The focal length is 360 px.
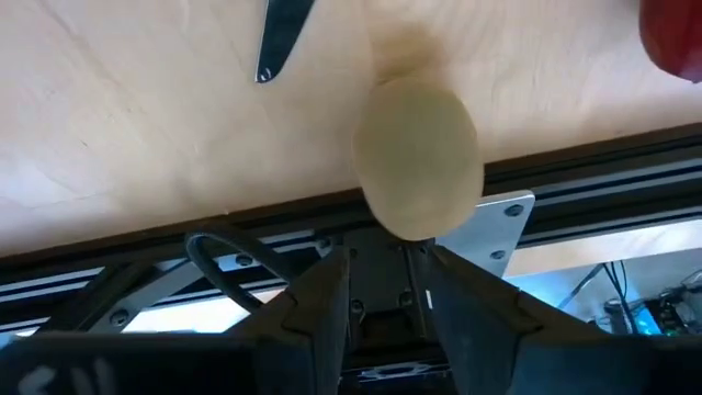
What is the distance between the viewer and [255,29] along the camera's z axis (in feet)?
0.369

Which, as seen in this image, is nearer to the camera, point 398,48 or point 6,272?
point 398,48

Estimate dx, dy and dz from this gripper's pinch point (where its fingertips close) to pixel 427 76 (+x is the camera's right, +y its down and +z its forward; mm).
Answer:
(17, -65, 24)

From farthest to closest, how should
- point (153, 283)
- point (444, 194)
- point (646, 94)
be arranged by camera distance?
point (153, 283)
point (646, 94)
point (444, 194)

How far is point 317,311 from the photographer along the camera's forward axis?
2.57 inches

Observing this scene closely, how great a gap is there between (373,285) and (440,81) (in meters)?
0.101

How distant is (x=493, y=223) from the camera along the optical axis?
0.624ft

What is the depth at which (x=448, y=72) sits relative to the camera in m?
0.133

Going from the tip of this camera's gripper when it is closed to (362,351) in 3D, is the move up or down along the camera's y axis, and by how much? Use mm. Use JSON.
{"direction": "down", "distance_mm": 54}

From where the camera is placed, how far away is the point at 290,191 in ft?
0.602

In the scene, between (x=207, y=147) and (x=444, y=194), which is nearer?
(x=444, y=194)

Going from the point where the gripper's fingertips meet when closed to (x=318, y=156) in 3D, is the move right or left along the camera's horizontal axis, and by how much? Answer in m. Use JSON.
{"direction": "left", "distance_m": 0.027}

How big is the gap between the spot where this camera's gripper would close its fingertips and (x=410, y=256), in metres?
0.086

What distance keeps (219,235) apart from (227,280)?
0.143 ft

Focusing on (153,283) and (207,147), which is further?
(153,283)

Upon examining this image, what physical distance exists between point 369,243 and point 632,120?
5.44 inches

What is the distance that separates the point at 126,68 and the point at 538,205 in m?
0.191

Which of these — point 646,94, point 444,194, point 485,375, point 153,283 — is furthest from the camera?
point 153,283

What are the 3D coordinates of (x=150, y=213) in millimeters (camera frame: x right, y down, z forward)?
(-107, 7, 187)

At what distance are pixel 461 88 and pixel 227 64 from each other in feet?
0.287

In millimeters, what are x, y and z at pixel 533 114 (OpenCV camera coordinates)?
(79, -38, 155)

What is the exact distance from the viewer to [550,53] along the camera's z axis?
130 mm

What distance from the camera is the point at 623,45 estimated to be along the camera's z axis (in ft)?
0.427

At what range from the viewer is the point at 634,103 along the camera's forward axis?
15.6 cm

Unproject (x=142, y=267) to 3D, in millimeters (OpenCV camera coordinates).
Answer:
(-114, 35, 189)

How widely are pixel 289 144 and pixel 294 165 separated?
14 mm

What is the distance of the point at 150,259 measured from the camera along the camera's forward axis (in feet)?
0.626
